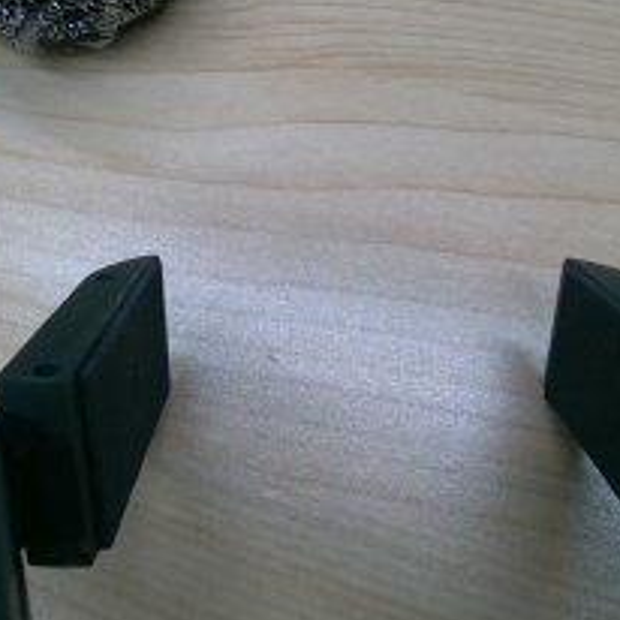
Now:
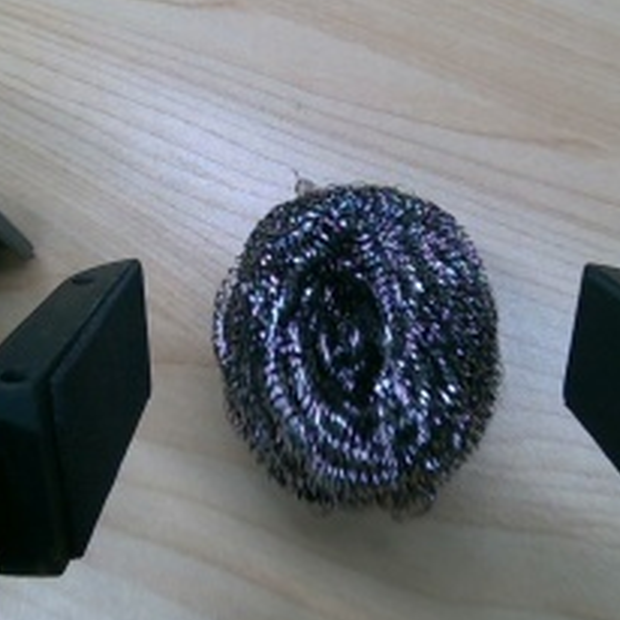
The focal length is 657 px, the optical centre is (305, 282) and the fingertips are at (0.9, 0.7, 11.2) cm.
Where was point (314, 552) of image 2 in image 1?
[41, 115]
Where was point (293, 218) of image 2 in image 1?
out of view
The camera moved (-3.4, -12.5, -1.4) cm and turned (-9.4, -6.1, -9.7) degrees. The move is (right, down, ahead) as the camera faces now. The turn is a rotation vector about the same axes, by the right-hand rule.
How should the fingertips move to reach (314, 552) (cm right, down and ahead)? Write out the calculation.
Match in image 1: (41, 115)
Lens distortion: small
Corrected for the turn = (41, 115) rotated by (9.4, 6.1, 9.7) degrees = (147, -36)
Parallax in y = -36 - 552 = -588 px
Pixels from centre = -36 - 282 = -318 px
Depth = (focal length * move down - pixels from centre * move ahead) / parallax = (657 * (-12.5) - (-318) * (-1.4)) / (-588) = (-8212.5 - 445.2) / (-588) = -8657.7 / (-588) = 14.7 cm
Right of the camera = (x - centre x) * depth / focal length = (314 - 305) * 14.7 / 657 = 0.2 cm
Down from the camera = (y - centre y) * depth / focal length = (552 - 282) * 14.7 / 657 = 6.0 cm
From the fingertips = (right, down, depth) - fingertips = (0.2, 6.0, 14.7) - (0.9, 0.7, 11.2) = (-0.7, 5.3, 3.5) cm
Would closing now pinch that exact spot? no
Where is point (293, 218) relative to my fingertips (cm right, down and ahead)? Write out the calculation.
Match in image 1: out of view, so can't triangulate
Depth ~ 13.3 cm
Right of the camera = (x - centre x) * depth / focal length = (293 - 305) * 13.3 / 657 = -0.2 cm
Down from the camera = (y - centre y) * depth / focal length = (218 - 282) * 13.3 / 657 = -1.3 cm
From the fingertips = (right, down, depth) - fingertips = (-0.2, -1.3, 13.3) - (0.9, 0.7, 11.2) = (-1.1, -2.0, 2.1) cm
Would closing now pinch that exact spot? no
